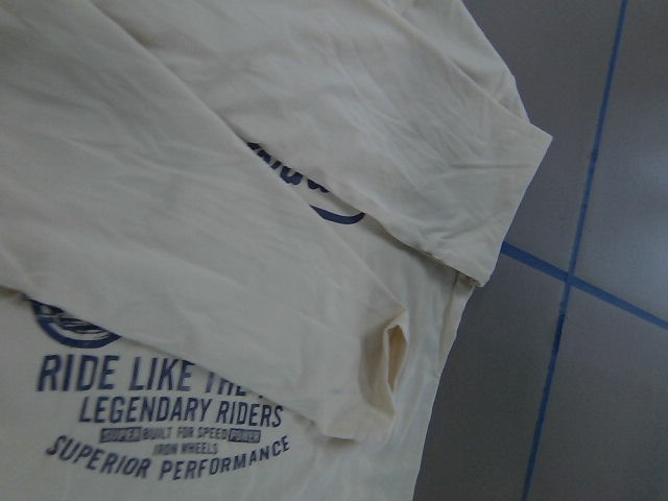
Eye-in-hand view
> Would you say the surface at 343,436 is behind the surface at 221,391, depth-wise, from the camera's view?
Yes.
> What is the distance between the camera and the surface at 28,365? No need to be exact.
~21 cm.
> Range to the surface at 563,105? No need to be exact.
~46 cm.
> How much more distant than the surface at 156,289 is the surface at 583,353? No need to be exact.
~27 cm.
> From this vantage point, how far off is the surface at 557,311? No need to be exact.
~47 cm.
